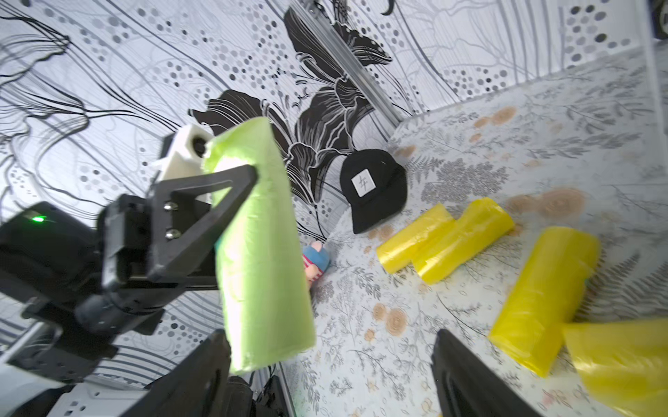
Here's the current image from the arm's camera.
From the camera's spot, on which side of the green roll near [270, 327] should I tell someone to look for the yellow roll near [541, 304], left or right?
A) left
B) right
B)
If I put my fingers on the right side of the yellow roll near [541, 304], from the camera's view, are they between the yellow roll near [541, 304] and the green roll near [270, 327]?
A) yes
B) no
B)
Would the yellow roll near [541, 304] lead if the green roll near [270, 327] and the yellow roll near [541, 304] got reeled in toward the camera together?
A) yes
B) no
B)
